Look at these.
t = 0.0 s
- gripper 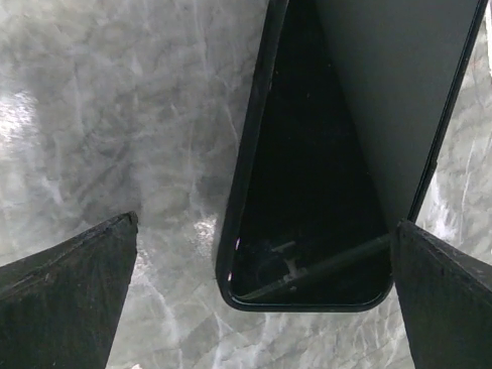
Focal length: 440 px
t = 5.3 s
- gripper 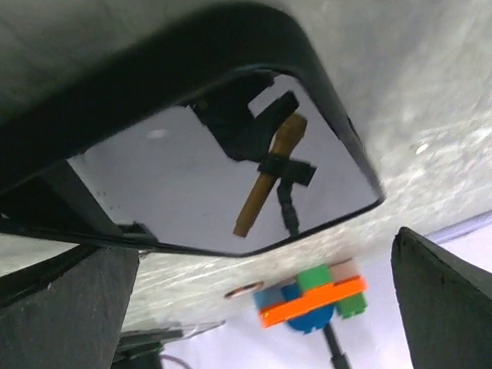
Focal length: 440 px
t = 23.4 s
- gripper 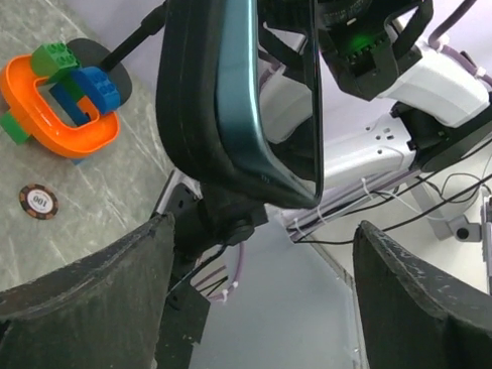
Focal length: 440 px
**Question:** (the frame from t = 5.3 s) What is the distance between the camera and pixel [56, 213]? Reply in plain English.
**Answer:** Approximately 9.5 centimeters.

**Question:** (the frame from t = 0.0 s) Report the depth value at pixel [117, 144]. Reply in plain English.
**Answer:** It's 14.9 centimeters away.

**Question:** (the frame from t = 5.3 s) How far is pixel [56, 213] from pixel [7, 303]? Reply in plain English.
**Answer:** Close to 2.1 centimeters.

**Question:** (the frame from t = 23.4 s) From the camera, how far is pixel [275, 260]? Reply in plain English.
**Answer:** Estimated at 79.4 centimeters.

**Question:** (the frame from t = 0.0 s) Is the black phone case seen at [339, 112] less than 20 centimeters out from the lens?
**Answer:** yes

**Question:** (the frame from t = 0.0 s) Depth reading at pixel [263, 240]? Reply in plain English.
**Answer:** Close to 16.1 centimeters.

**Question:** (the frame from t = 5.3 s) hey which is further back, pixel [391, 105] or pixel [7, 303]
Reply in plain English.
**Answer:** My answer is pixel [391, 105].

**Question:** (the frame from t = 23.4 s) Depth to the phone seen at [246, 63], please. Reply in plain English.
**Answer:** That's 7.8 centimeters.

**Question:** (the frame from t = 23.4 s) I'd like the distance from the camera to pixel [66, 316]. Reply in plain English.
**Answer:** Depth: 7.7 centimeters.

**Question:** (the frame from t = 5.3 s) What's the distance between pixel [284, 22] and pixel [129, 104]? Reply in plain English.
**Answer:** Approximately 3.0 centimeters.

